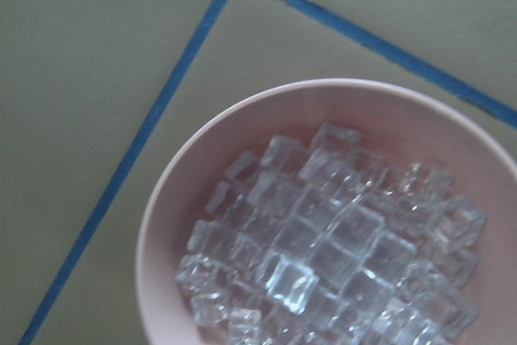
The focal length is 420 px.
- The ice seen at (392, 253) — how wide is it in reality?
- 0.8 in
